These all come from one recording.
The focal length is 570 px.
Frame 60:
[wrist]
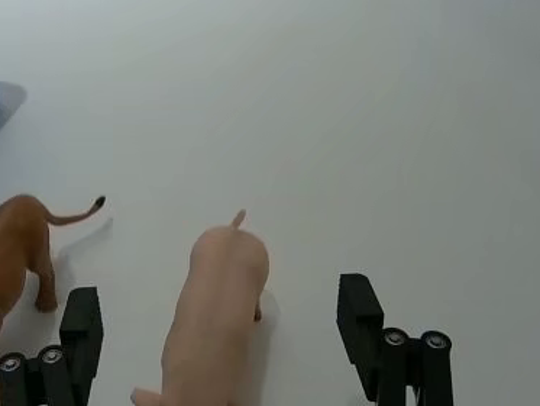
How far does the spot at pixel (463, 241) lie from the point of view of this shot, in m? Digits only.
0.284

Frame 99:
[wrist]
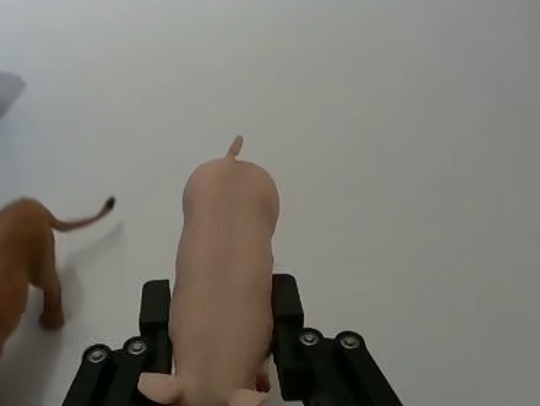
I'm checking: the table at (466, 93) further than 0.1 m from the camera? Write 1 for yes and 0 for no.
1

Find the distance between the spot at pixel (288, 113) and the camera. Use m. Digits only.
0.308

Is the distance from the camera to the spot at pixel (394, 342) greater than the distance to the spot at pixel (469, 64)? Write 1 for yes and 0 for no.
0

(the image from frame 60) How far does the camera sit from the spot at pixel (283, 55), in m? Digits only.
0.384

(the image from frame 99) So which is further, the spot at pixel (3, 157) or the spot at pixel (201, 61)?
spot at pixel (201, 61)

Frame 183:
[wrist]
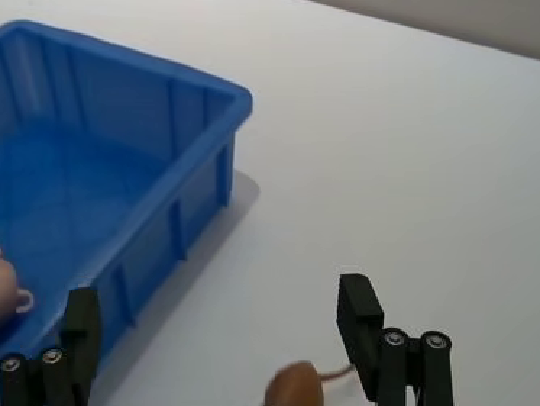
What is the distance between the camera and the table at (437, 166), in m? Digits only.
0.379

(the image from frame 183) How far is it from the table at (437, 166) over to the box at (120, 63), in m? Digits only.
0.210

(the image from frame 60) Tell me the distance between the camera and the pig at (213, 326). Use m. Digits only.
0.196

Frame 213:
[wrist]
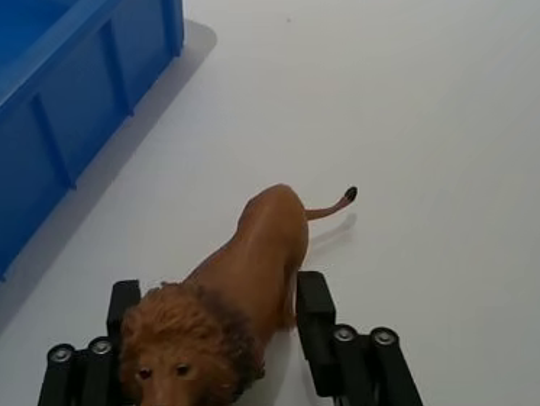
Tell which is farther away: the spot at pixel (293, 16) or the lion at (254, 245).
spot at pixel (293, 16)

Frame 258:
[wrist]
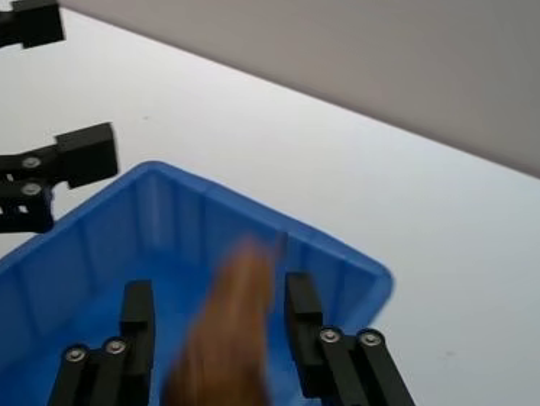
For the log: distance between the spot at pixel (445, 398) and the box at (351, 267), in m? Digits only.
0.094

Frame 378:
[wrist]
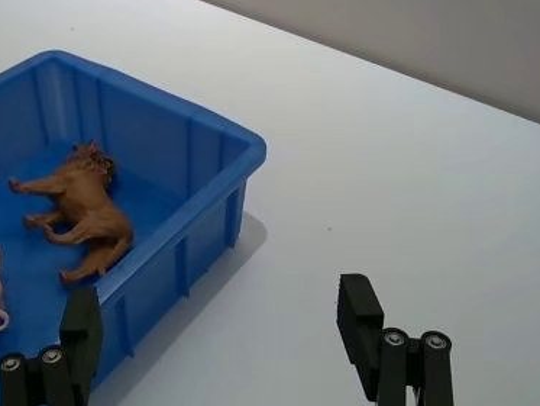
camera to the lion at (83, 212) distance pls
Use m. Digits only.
0.330

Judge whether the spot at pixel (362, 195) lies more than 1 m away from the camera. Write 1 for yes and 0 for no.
0

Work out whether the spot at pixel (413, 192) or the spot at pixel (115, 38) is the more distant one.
spot at pixel (115, 38)

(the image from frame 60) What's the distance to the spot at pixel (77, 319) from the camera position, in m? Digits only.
0.158

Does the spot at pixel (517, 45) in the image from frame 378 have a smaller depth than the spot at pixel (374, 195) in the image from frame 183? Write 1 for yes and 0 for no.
0

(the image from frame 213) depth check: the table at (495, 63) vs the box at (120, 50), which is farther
table

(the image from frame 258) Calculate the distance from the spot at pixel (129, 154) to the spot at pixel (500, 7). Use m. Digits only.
0.328

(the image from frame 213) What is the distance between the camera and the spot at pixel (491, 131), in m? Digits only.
0.263

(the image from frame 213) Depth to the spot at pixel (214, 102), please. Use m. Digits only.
0.266

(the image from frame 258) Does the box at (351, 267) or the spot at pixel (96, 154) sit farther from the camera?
box at (351, 267)

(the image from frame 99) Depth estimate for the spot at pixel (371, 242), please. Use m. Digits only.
0.252

